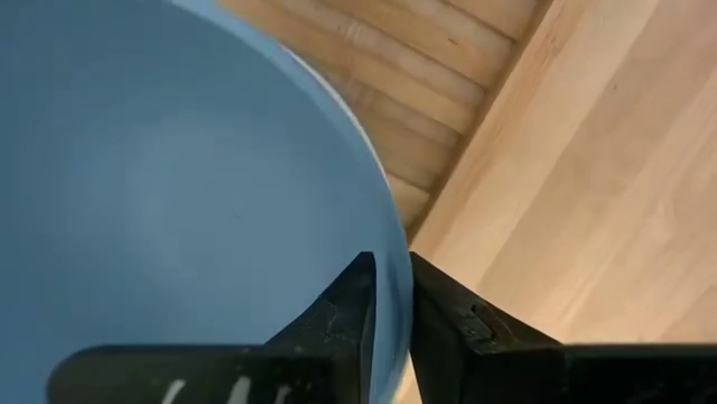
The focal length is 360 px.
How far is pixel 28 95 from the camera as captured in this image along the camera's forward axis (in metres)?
0.116

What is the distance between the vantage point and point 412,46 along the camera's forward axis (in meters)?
0.187

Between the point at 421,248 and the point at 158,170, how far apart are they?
0.455 ft

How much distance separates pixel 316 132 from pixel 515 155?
14.1cm

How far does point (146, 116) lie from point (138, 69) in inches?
0.70

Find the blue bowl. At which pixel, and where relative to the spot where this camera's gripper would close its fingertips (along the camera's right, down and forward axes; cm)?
(168,191), offset (-8.7, -2.5, 3.5)

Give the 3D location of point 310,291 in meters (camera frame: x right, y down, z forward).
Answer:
(-0.020, 0.034, 0.142)

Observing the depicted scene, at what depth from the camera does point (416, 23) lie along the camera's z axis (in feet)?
0.602

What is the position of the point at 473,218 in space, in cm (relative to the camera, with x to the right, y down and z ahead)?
(6.9, 0.8, 22.5)

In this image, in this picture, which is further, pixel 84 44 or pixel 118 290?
pixel 118 290

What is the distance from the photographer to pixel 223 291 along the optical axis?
0.154 meters

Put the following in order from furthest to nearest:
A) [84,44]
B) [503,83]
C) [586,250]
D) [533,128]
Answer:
[586,250] → [533,128] → [503,83] → [84,44]

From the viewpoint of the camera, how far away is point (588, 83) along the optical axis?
0.198 meters

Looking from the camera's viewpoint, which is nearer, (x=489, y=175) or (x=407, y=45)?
(x=407, y=45)

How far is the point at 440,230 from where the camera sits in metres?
0.207

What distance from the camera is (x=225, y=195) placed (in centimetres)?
14.3

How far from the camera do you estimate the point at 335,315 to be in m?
0.066

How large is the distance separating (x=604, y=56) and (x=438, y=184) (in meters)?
0.112
